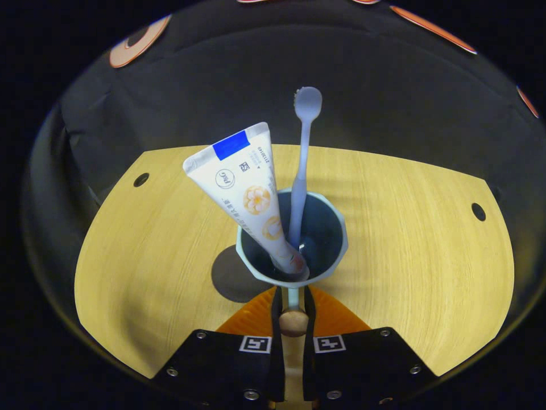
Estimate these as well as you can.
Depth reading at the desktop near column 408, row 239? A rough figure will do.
Around 18cm.

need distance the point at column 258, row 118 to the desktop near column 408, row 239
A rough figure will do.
Somewhere around 33cm.

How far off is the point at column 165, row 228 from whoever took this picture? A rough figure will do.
Approximately 24cm.

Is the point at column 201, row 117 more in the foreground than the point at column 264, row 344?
No

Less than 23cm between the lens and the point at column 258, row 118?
No

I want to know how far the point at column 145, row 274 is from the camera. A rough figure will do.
Approximately 19cm.

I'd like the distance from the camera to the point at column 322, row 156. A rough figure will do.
I'd estimate 31cm.

